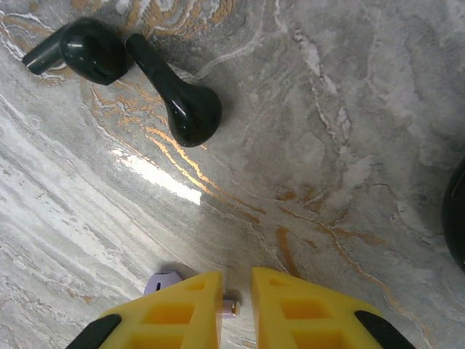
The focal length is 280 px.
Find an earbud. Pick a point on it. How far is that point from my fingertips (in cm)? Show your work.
Where the fingertips would meet: pixel (236, 282), depth ≈ 9.3 cm
Earbud: pixel (86, 43), depth ≈ 7.0 cm
Forward = object depth - fingertip depth = 7.0 - 9.3 = -2.3 cm
Right of the fingertips ≈ -3.8 cm
Down from the fingertips ≈ -6.8 cm
Distance = √(forward² + right² + down²) = √((-2.3)² + (-3.8)² + (-6.8)²) = 8.1 cm
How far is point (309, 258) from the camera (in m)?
0.09
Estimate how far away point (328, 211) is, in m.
0.08
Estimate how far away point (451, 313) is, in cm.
8.2
